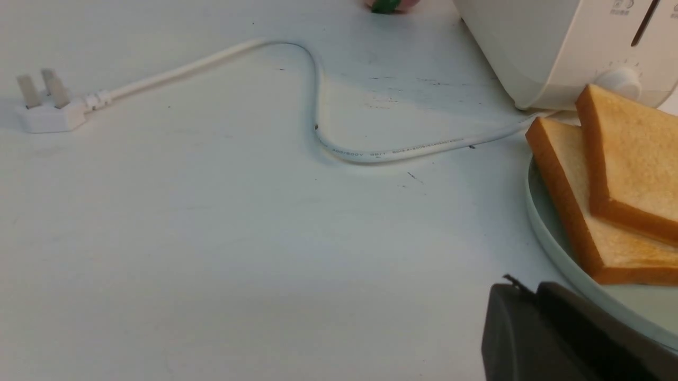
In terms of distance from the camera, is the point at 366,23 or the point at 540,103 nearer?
the point at 540,103

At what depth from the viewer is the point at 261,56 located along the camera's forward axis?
408 millimetres

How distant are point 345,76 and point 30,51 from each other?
246mm

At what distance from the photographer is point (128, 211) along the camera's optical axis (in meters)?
0.268

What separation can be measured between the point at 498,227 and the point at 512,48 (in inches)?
6.54

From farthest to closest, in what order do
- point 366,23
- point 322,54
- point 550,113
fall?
point 366,23 → point 322,54 → point 550,113

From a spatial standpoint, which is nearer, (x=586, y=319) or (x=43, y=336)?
(x=586, y=319)

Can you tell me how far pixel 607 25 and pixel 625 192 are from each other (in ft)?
0.397

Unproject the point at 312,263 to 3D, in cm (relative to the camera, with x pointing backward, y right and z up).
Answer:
(-25.7, -1.6, -3.6)

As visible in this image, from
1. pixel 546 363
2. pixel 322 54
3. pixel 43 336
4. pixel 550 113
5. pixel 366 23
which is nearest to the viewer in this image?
pixel 546 363

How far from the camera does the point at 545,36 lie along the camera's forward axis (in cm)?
34.0

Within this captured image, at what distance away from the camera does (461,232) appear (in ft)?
0.944

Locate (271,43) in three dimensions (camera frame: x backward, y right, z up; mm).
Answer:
(-427, -63, 136)

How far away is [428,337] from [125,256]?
158 millimetres

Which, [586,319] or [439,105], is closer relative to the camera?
[586,319]

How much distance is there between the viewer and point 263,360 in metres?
0.215

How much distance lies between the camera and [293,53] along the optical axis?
42.1cm

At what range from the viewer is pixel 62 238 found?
0.250 metres

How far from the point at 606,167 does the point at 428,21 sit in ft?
0.943

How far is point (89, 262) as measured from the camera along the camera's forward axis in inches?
9.51

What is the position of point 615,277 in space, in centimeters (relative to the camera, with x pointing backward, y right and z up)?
(-25.6, 14.5, -4.3)

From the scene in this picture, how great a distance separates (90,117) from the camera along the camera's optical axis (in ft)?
1.062
